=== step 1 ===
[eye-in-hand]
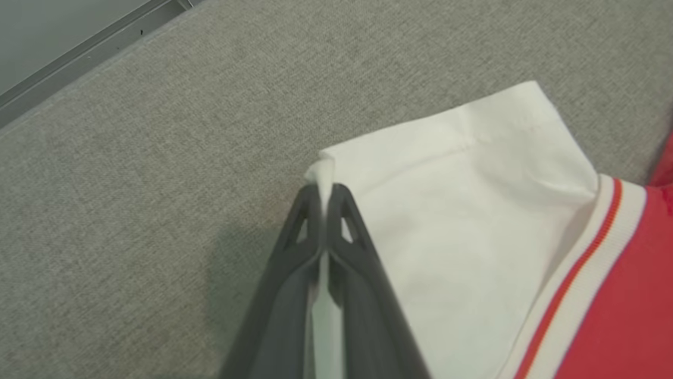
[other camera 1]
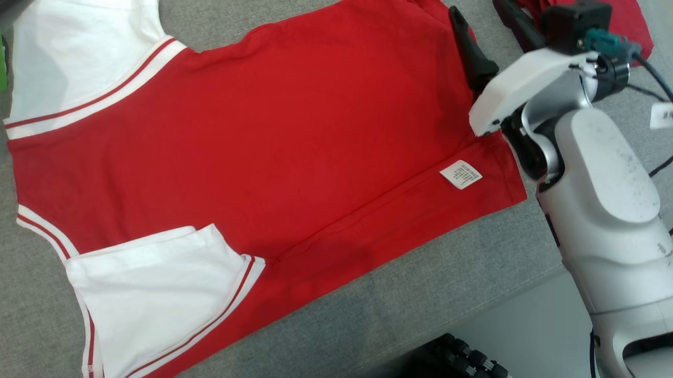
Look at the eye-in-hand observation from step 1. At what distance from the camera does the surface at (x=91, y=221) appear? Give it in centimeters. 13.8 cm
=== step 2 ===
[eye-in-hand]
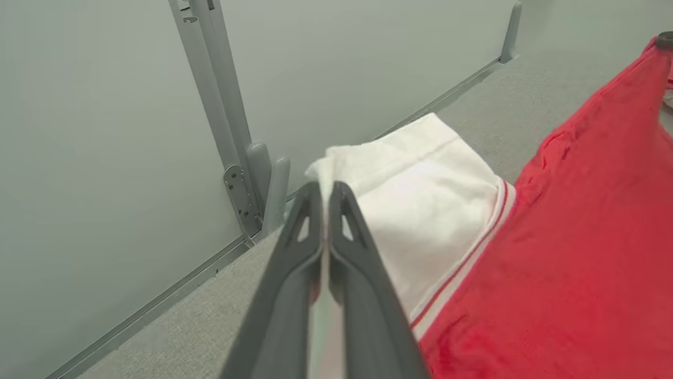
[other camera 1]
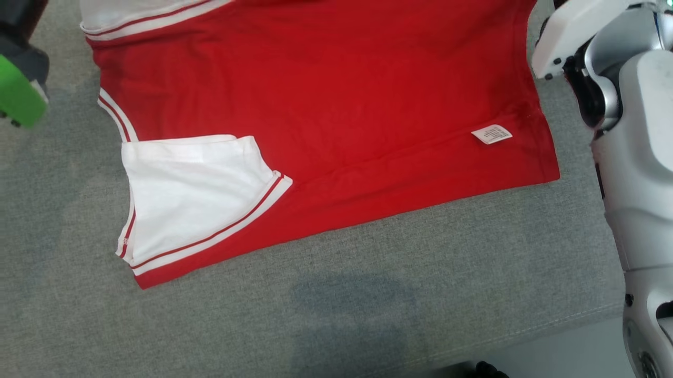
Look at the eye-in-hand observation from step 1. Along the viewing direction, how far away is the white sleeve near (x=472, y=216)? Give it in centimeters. 15.5 cm
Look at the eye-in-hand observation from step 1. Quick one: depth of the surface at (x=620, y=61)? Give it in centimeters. 18.6 cm
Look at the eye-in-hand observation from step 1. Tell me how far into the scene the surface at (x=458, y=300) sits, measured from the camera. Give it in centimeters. 14.4 cm
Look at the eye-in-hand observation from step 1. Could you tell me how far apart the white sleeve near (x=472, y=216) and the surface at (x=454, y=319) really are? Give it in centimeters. 4.1 cm
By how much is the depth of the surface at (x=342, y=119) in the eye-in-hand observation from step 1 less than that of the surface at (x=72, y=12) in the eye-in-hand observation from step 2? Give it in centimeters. 18.5 cm
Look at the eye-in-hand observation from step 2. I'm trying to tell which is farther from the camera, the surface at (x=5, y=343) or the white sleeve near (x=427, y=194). The surface at (x=5, y=343)
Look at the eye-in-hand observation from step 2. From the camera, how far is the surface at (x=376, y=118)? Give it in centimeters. 79.7 cm
